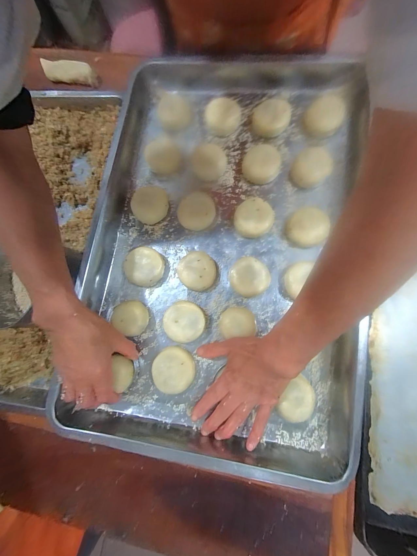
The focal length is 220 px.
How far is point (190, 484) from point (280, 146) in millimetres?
565

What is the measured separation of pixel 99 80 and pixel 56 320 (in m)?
0.585

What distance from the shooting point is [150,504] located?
34.6 cm

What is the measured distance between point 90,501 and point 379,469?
1.556ft

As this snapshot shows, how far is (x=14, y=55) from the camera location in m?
0.181

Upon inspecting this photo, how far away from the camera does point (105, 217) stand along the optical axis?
342 millimetres

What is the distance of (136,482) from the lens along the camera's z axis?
13.97 inches

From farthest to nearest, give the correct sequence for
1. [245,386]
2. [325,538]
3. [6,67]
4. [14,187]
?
1. [325,538]
2. [245,386]
3. [14,187]
4. [6,67]

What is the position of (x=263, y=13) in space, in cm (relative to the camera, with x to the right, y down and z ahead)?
(9.4, -45.0, 37.8)

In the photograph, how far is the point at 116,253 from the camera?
362mm

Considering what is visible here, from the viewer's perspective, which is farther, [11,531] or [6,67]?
[11,531]

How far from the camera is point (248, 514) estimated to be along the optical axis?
331 mm

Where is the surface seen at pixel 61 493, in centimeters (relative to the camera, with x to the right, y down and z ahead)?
(-23.3, 34.2, 35.4)

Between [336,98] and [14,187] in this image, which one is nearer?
[14,187]

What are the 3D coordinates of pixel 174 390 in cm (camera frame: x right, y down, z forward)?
(-4.6, 15.4, 30.5)

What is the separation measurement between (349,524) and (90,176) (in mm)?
737

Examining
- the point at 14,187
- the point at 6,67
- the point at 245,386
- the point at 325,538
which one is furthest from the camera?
the point at 325,538

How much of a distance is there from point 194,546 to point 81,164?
2.305ft

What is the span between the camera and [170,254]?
1.181 feet

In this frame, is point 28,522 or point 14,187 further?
point 28,522

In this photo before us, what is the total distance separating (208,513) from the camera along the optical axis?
33.6cm

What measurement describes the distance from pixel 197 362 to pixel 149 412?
95mm

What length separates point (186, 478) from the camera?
0.349 metres
